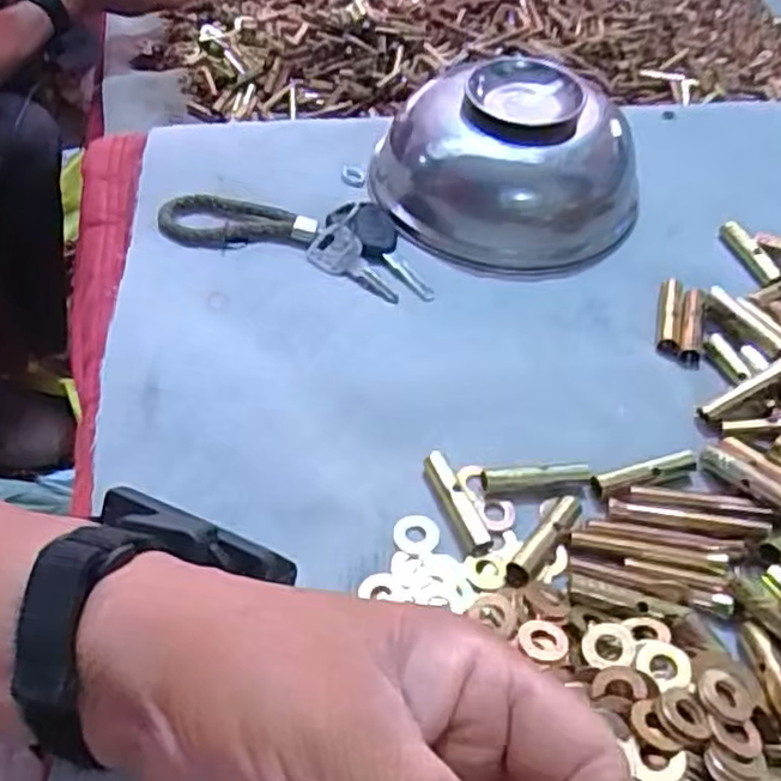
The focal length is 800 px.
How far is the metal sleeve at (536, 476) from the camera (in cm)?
31.6
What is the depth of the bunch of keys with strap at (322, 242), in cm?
39.9
